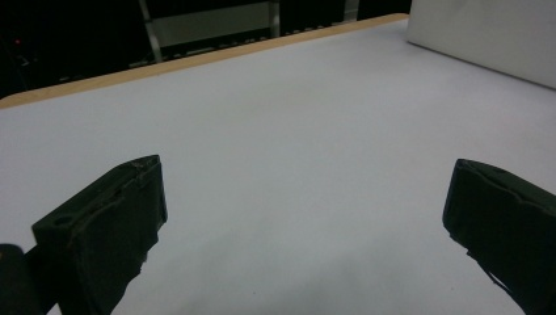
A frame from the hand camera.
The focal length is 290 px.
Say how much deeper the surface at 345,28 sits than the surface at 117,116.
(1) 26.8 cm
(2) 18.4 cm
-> (1) 26.8 cm
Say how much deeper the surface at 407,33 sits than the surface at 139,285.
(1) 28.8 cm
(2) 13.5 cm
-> (1) 28.8 cm
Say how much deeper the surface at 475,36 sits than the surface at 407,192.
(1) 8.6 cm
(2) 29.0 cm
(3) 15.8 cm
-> (3) 15.8 cm
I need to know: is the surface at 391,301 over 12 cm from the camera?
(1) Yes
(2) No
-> (1) Yes
